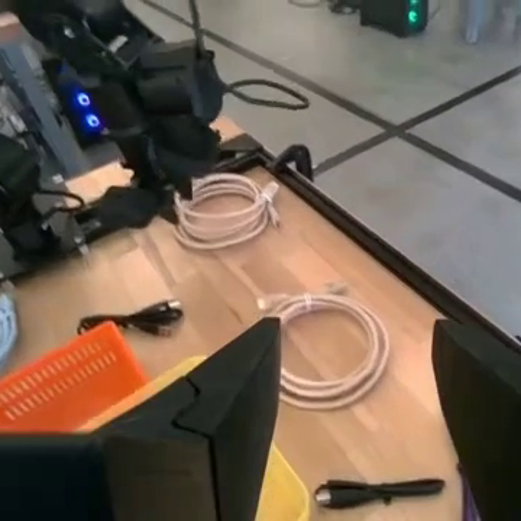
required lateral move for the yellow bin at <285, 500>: left
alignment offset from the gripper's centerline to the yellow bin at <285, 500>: 39 millimeters to the left, 297 millimeters down
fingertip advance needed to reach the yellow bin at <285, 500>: 222 millimeters
